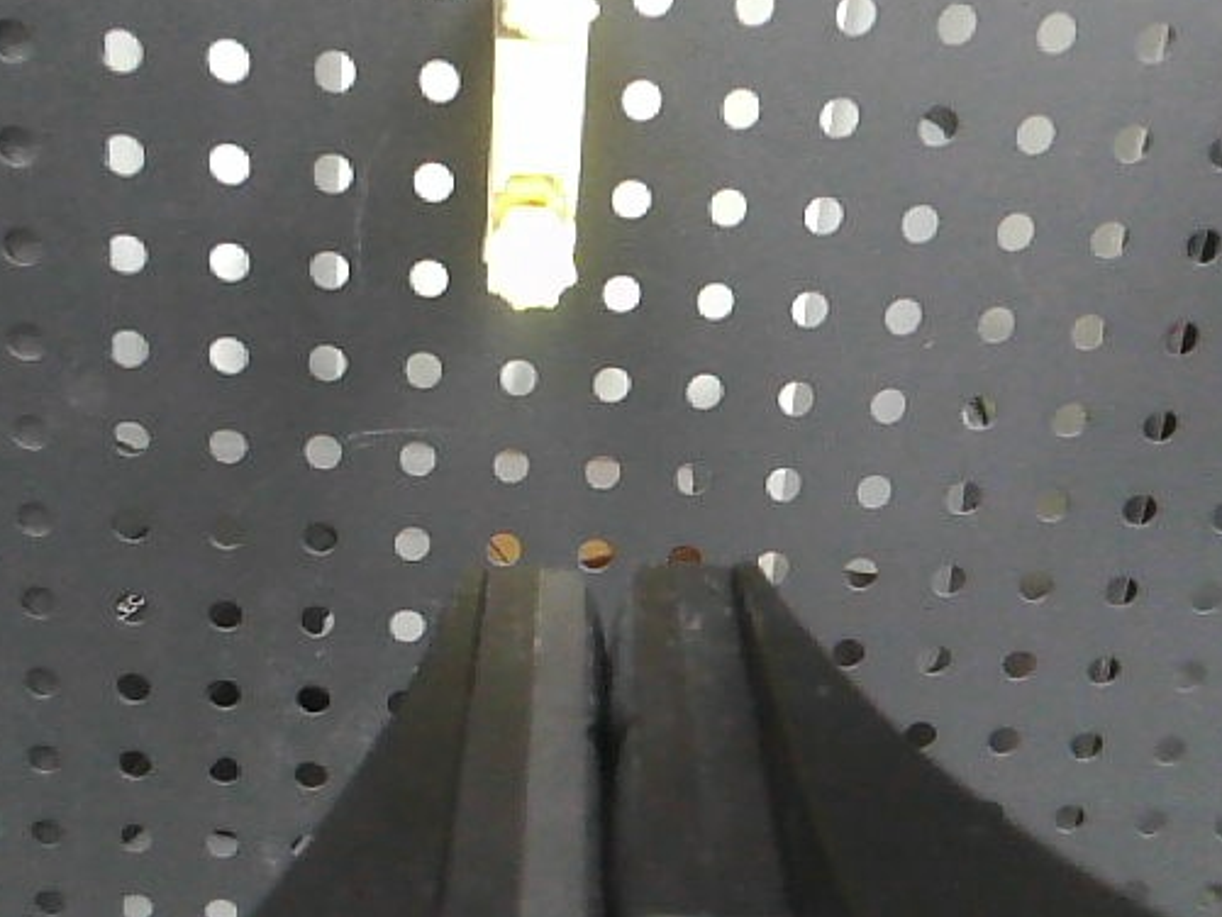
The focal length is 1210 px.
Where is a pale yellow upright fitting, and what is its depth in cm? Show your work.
Pixel: (537, 115)
Opposite edges: (491, 121), (583, 125)
Size in the image = sqrt((583 - 491)^2 + (125 - 121)^2) = 92 px
Real size ≈ 1.4 cm
Distance from the camera = focal length * real size / size in the image = 1210 * 1.4 / 92 = 18.4 cm
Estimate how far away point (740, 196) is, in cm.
19.8
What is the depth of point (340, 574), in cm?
21.4
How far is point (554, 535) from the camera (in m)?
0.213
